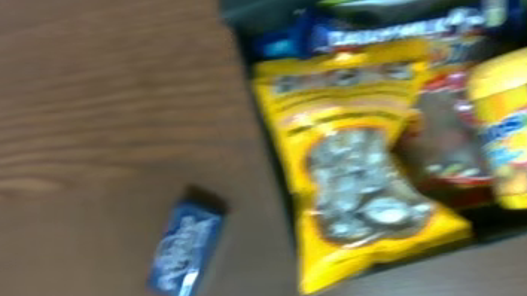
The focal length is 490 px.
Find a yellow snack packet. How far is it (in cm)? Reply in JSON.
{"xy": [335, 98], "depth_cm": 29.5}
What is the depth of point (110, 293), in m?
0.41
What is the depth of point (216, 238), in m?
0.39
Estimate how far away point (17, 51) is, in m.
0.42
